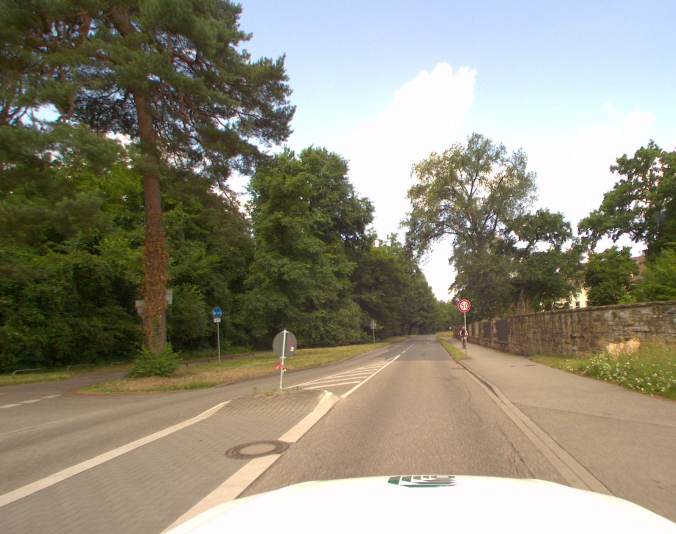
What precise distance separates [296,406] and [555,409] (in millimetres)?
4723

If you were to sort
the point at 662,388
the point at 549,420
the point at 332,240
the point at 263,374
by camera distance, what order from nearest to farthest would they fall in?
the point at 549,420, the point at 662,388, the point at 263,374, the point at 332,240

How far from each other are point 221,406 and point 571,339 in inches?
487

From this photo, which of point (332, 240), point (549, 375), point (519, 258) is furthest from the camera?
point (519, 258)

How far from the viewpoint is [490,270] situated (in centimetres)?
4243

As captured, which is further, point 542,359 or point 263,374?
point 263,374

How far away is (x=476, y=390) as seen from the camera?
875cm

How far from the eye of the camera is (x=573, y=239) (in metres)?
47.4

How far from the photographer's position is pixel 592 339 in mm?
12986

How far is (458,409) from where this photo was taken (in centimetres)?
676

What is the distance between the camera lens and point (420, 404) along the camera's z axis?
7328 mm

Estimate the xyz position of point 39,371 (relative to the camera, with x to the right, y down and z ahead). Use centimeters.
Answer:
(-1220, 451, 1957)

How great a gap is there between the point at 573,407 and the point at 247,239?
41.2ft

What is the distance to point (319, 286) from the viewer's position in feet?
93.3

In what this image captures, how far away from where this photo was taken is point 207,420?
7.31 meters

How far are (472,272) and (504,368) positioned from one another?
1262 inches

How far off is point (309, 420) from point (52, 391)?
1166 centimetres

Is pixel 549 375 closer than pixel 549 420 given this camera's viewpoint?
No

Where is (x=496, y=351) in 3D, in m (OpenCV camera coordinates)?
(8.97, 4.66, 21.52)

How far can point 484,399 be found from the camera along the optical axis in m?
7.58

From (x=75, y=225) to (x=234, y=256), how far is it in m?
25.5

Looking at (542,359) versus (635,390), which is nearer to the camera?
(635,390)

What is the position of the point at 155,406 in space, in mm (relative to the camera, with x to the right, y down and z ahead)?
(-4146, 3287, 10318)
